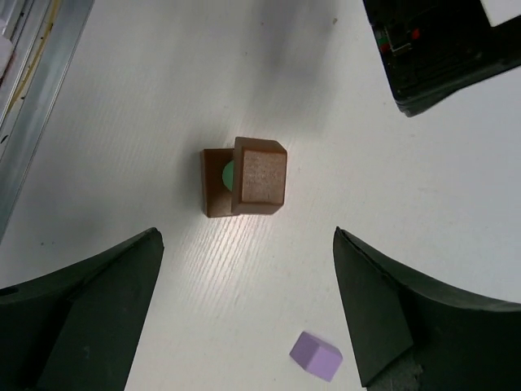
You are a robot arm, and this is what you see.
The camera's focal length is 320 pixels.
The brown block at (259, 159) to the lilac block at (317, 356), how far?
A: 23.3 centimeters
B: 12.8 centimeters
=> A
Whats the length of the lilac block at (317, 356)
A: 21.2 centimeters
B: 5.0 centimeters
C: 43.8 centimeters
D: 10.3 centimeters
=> B
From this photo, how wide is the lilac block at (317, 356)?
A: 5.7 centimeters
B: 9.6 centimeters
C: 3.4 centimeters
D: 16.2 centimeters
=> C
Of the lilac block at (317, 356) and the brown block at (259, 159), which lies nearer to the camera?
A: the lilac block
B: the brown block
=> B
